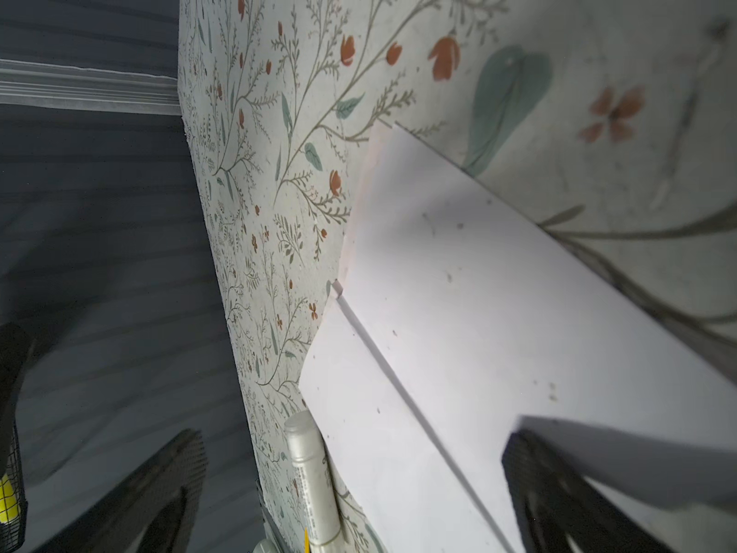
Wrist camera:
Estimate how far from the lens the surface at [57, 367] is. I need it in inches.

It's about 18.6in away.

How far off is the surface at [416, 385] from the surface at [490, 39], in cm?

About 11.5cm, straight-line.

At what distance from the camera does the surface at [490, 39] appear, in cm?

The surface at [490, 39] sits about 8.1cm away.

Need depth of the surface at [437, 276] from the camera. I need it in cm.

Depth: 11.2cm.

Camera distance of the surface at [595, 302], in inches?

2.9in.

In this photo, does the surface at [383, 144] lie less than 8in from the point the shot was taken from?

Yep.

